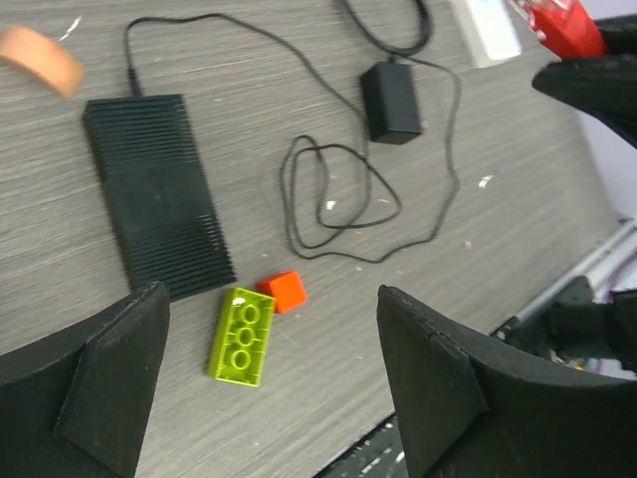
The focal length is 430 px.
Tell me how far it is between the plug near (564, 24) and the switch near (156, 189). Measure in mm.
228
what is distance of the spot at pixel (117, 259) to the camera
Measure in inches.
10.9
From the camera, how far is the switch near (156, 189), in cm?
27.4
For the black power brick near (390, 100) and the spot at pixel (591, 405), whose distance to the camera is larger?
black power brick near (390, 100)
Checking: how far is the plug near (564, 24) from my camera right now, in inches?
5.8
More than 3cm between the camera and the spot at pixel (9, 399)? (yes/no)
yes
